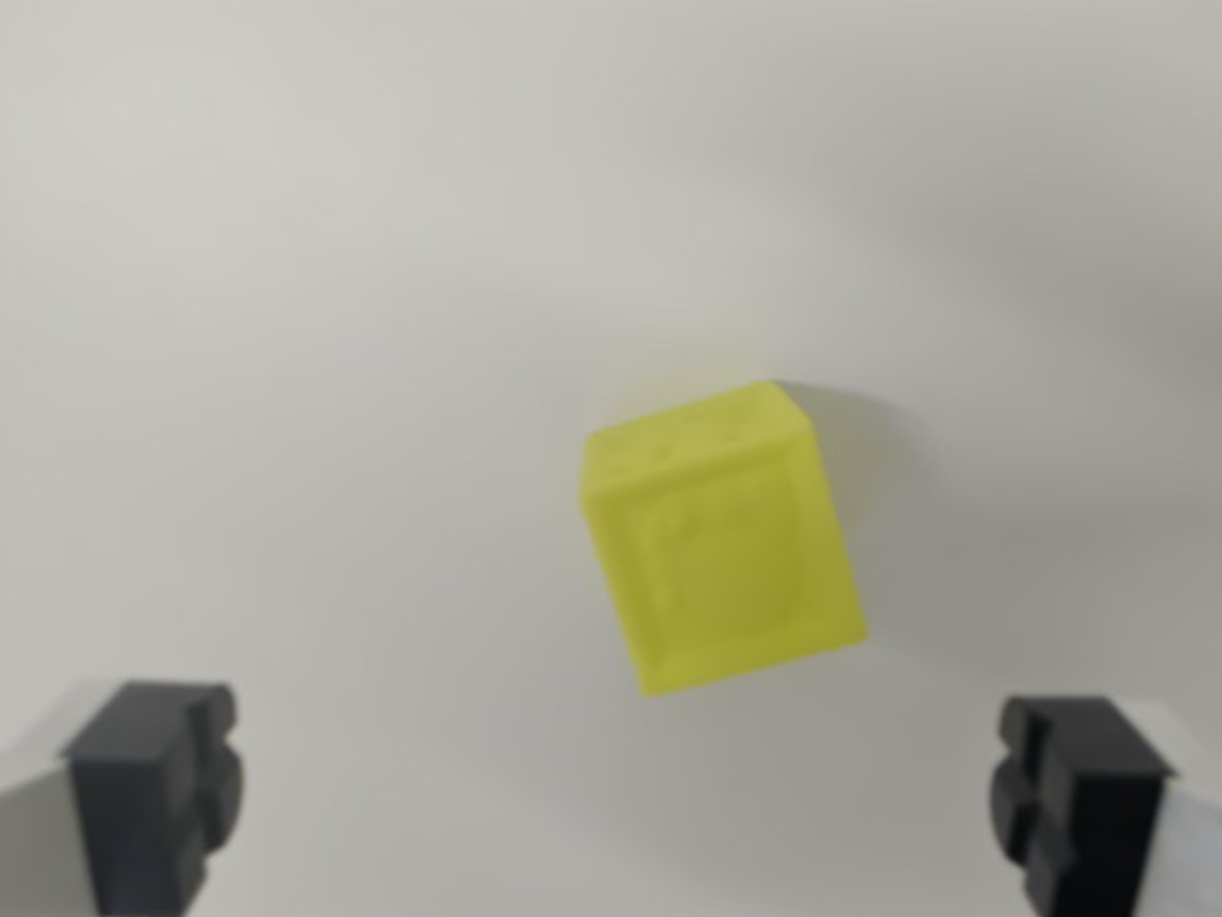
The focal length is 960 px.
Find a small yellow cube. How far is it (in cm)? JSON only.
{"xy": [707, 497], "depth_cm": 21.8}
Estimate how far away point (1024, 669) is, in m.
0.279
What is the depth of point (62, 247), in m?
0.249
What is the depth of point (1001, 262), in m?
0.250
